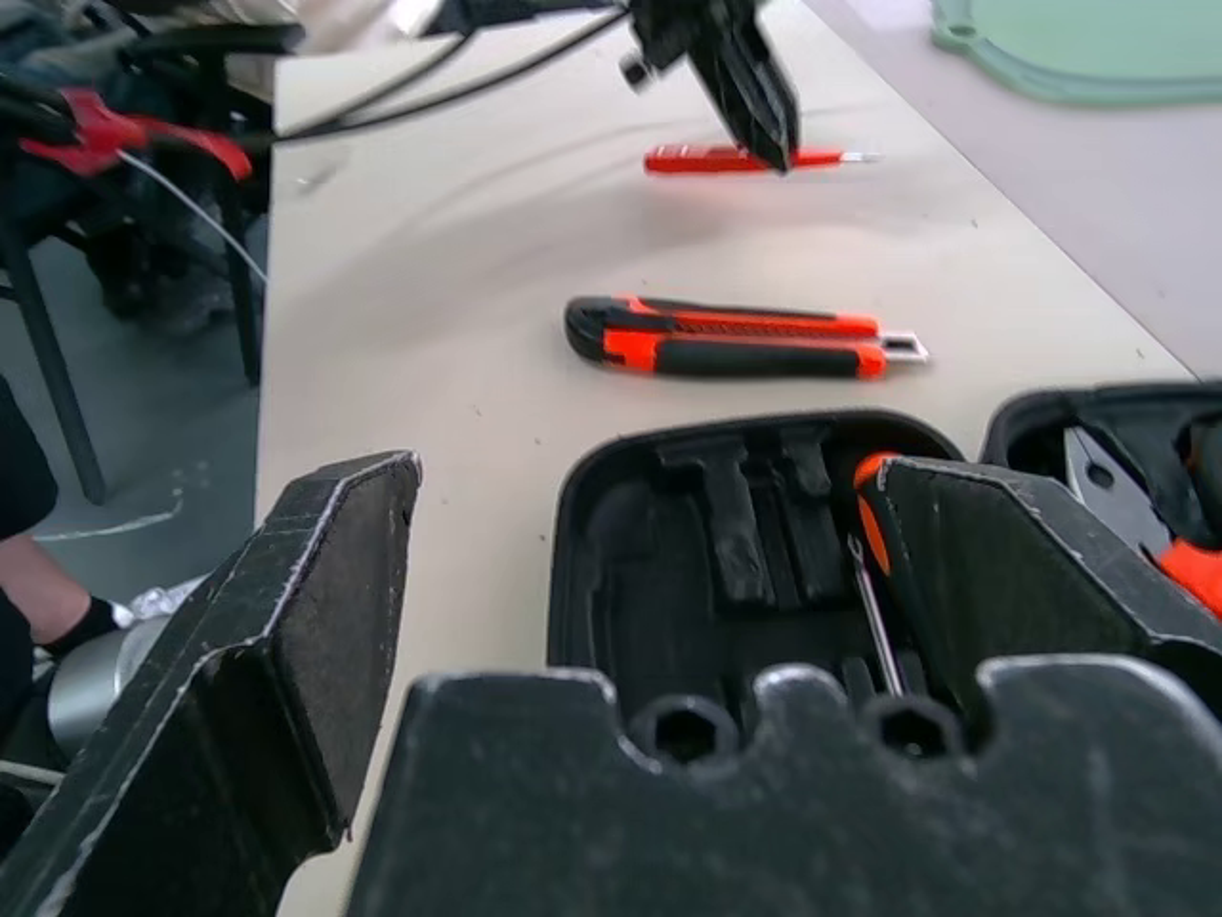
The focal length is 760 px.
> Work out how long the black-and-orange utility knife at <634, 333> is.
Roughly 154 millimeters.
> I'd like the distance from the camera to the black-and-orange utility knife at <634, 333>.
Roughly 322 millimeters.
